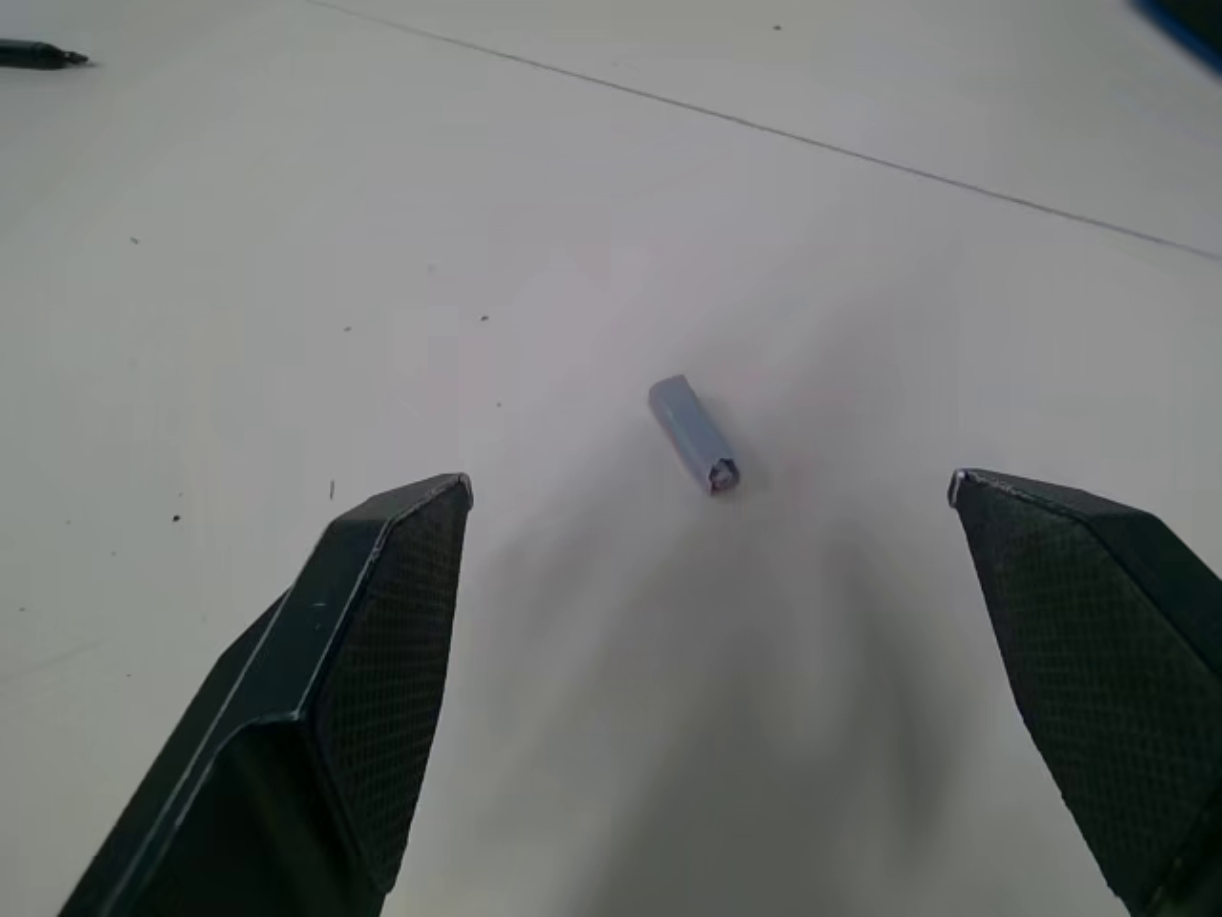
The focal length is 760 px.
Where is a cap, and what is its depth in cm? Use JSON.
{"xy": [692, 432], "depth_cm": 16.8}
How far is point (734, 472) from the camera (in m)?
0.164
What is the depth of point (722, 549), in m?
0.159
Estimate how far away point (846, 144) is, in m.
0.238
